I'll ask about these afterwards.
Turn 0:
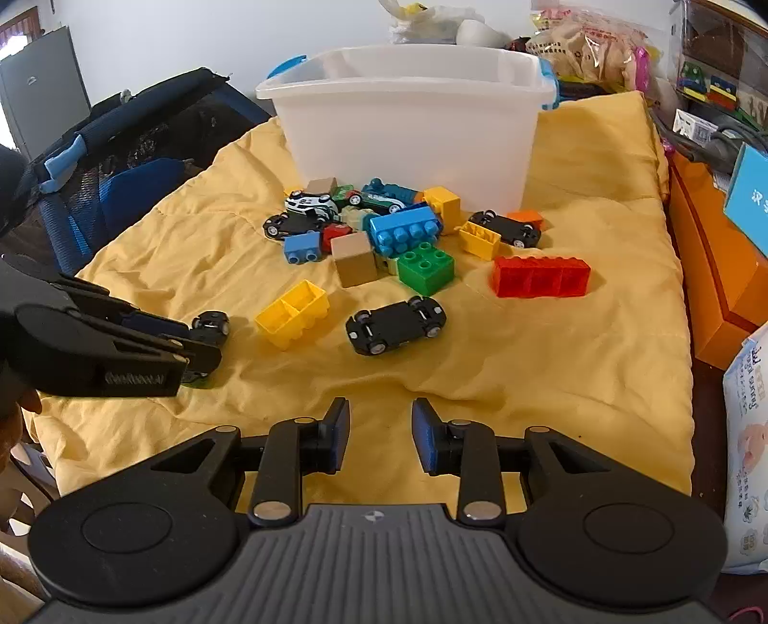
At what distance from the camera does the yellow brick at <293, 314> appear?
approximately 0.245 metres
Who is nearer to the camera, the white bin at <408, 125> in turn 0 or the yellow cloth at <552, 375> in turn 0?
the yellow cloth
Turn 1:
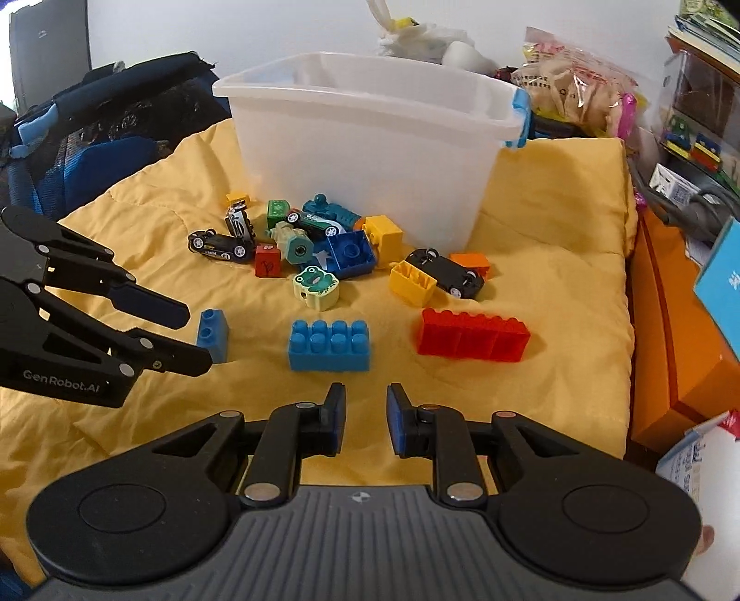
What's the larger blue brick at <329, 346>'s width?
approximately 0.030 metres
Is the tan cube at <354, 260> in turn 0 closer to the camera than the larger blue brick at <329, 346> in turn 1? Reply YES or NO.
NO
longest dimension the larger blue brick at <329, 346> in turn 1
approximately 0.049 metres
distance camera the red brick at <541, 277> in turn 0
approximately 0.238 metres
